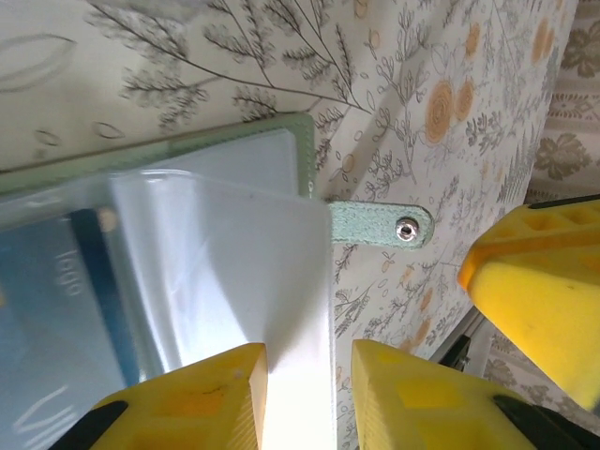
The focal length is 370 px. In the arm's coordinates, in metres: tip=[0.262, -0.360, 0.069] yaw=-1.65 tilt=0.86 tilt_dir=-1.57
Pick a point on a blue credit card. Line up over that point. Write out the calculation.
Blue credit card: pixel (66, 300)
Spot straight below the gripper: (246, 321)
Offset right in the picture: about -0.038 m
Offset up in the picture: about 0.019 m
Picture right, in the arm's axes = (cos(yaw), sin(yaw)) = (cos(-1.65), sin(-1.65)) = (-0.079, -0.997)
Picture up, in the arm's axes = (-sin(yaw), cos(yaw)) = (0.997, -0.079)
Move = offset right * picture right + offset up * picture up = -0.038 * (-0.079, -0.997) + 0.019 * (0.997, -0.079) = (0.022, 0.036) m
Target = tip + move = (0.262, -0.360) + (0.022, 0.036) = (0.284, -0.324) m
Length of the move = sqrt(0.022^2 + 0.036^2) = 0.042 m
Lined up already (within 0.02 m)? 0.042 >= 0.02, so no
